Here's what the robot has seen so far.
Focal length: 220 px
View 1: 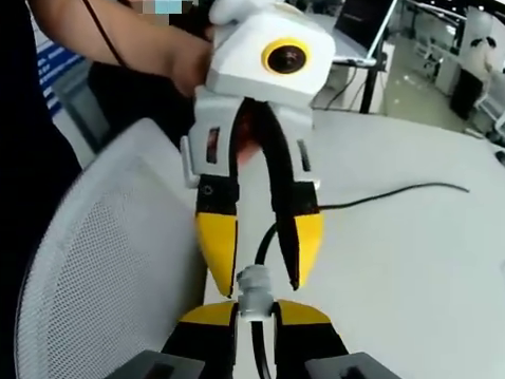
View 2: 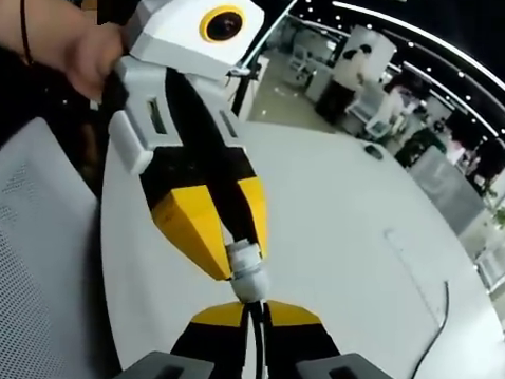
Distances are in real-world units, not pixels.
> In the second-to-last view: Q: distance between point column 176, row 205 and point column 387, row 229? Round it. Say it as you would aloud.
thirty-two centimetres
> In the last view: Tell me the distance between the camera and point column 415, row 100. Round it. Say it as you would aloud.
two hundred sixty-nine centimetres
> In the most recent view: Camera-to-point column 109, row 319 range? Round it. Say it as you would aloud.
nineteen centimetres
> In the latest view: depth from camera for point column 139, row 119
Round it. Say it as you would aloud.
nine centimetres
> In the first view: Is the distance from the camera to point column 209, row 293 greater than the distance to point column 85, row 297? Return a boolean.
true
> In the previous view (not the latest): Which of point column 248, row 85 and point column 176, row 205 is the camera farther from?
point column 176, row 205
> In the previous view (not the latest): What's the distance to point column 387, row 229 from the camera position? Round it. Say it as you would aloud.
thirty centimetres
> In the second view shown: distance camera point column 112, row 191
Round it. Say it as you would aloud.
thirty centimetres
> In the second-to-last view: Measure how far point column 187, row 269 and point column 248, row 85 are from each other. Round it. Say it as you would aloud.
twenty-five centimetres
